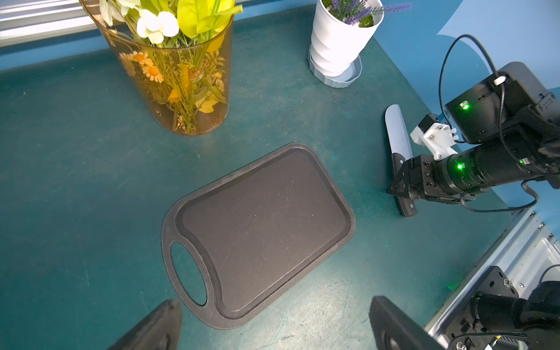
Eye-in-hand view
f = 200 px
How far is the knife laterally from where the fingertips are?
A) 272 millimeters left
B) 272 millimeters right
B
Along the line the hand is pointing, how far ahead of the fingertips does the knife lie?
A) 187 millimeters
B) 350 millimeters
B
